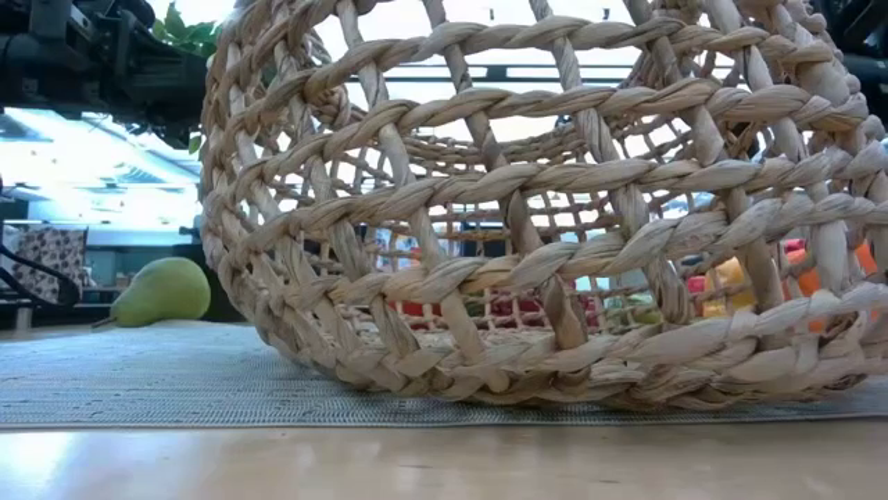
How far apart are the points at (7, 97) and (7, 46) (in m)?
0.04
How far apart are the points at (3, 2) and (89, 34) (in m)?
0.12
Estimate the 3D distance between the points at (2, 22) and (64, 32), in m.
0.15
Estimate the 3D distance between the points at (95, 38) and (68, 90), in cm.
6.3
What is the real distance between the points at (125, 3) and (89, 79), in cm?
10.3
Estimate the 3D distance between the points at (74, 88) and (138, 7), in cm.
9.3
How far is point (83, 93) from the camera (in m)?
0.35
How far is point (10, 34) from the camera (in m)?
0.34
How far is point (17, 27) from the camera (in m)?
0.36
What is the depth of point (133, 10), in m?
0.38
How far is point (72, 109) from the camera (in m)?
0.36
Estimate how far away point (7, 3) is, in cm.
35.0
